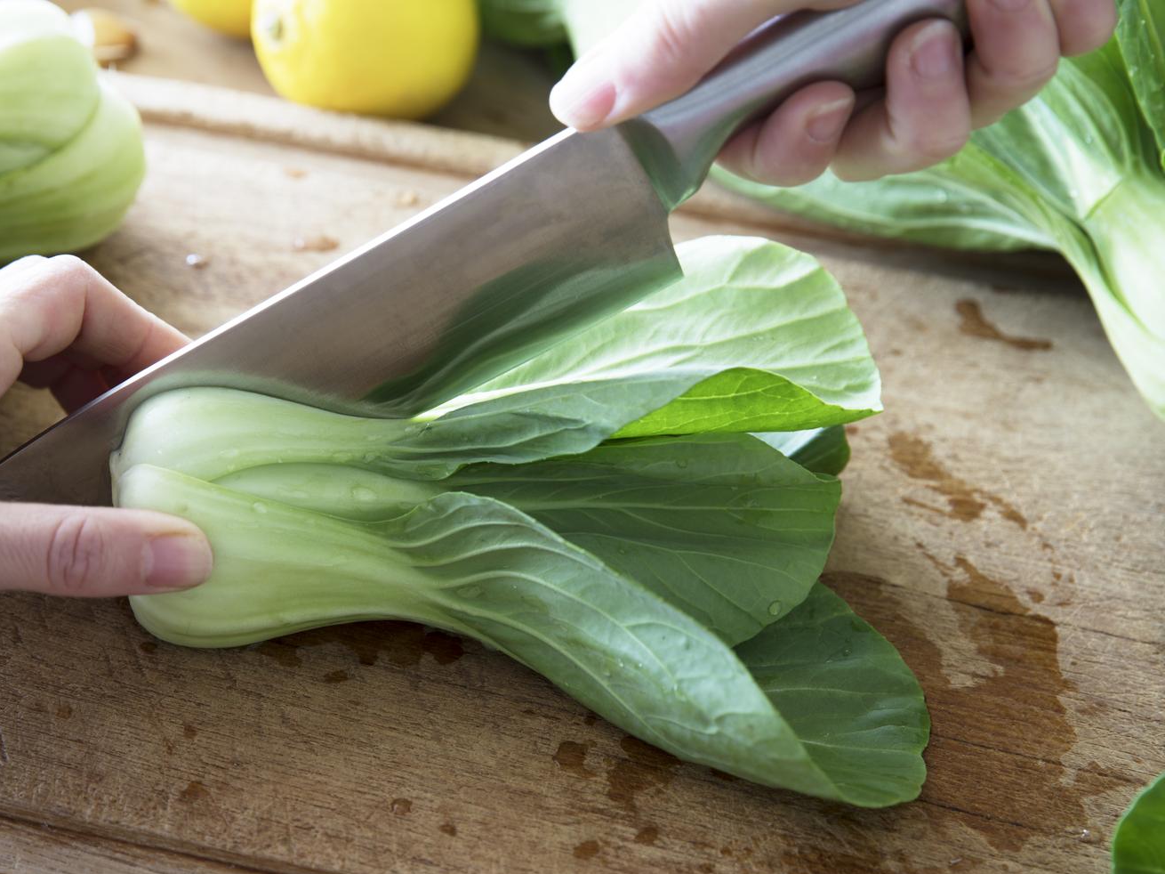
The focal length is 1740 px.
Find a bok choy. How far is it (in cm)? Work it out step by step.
Location: (585, 522)
Endpoints: (112, 472), (823, 551)
Apparent size = √((823 − 112)² + (551 − 472)²) = 715 px
Physical size ≈ 16.5 cm
Distance = focal length × physical size ÷ apparent size = 1740 × 16.5 ÷ 715 = 40.2 cm
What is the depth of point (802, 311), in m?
0.432
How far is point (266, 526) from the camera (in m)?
0.399
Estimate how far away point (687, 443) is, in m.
0.408
